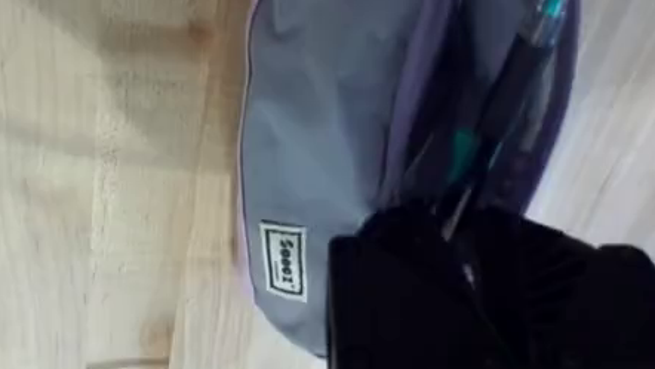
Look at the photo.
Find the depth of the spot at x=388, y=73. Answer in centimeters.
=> approx. 17.7 cm
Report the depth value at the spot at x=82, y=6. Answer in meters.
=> approx. 0.213 m
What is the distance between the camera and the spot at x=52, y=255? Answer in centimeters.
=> approx. 26.7 cm
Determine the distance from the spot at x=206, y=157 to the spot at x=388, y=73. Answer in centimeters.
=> approx. 11.7 cm
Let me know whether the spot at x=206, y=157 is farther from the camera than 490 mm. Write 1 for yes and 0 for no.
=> 0
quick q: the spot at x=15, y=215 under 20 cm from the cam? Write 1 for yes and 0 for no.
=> 0
